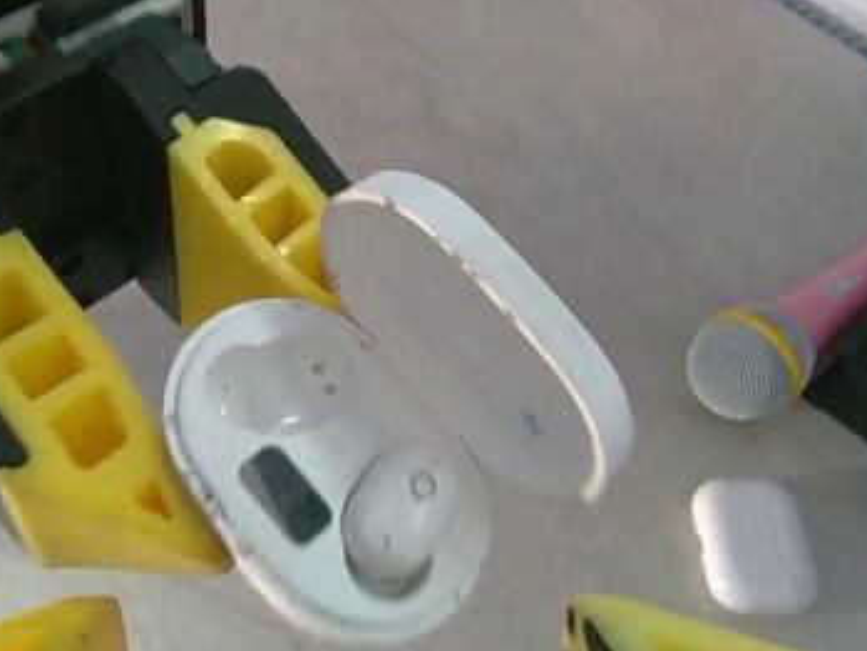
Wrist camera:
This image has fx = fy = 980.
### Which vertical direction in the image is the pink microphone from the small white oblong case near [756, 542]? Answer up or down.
Up

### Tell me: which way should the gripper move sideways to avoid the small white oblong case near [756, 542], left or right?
Left

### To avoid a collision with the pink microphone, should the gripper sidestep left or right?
Left

